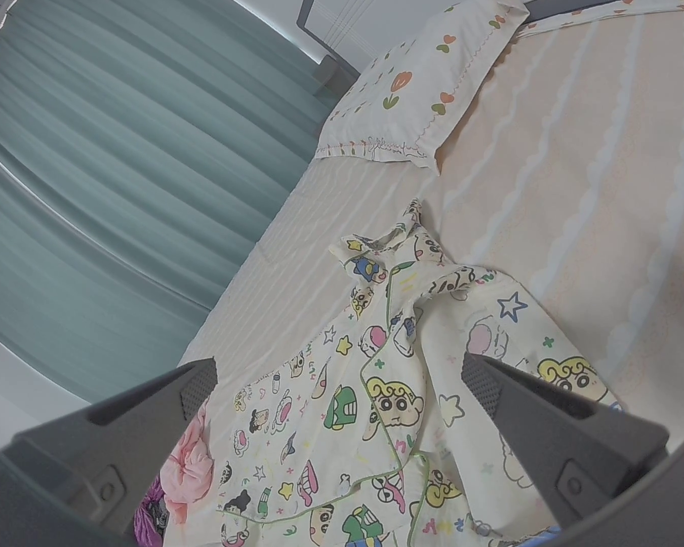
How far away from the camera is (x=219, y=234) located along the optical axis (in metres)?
1.466

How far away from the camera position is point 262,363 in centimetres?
51.9

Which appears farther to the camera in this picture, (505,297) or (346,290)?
(346,290)

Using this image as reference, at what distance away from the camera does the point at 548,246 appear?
0.187 meters

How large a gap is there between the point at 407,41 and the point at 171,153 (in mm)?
1320

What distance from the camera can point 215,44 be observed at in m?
0.983

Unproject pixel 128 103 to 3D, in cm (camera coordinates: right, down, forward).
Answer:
(-117.6, -88.3, 96.8)

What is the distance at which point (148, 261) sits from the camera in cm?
140.3

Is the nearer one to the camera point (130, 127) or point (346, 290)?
point (346, 290)

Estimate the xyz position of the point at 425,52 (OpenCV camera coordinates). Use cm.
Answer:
(15.0, -37.5, 34.4)

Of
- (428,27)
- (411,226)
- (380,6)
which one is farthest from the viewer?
(380,6)

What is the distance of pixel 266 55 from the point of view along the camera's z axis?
3.635 feet

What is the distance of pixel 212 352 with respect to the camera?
2.972 feet

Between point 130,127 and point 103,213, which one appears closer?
point 130,127

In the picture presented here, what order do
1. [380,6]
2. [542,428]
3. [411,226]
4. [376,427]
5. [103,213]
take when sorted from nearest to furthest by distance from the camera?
[542,428] < [376,427] < [411,226] < [380,6] < [103,213]

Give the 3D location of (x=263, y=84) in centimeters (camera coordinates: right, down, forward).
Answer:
(-44.0, -103.6, 118.0)

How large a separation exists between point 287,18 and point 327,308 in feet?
4.330

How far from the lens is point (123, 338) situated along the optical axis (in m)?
1.567

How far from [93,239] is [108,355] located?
3.189 ft

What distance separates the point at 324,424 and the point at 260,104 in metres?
1.510

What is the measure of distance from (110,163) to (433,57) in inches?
65.83

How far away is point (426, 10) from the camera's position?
17.05 inches

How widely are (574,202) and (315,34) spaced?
47.67 inches
